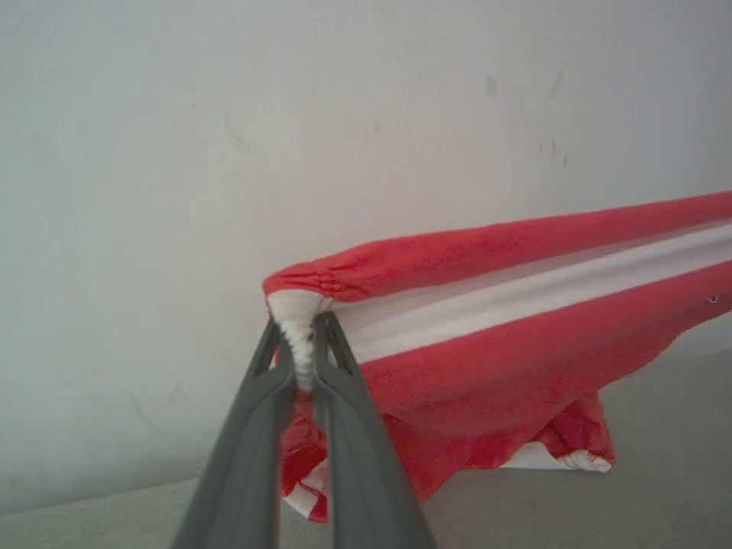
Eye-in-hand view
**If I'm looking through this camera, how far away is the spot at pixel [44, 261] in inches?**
9.8 in

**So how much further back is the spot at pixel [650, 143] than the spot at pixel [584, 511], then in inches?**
5.3 in

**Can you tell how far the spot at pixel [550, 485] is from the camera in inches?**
10.7 in

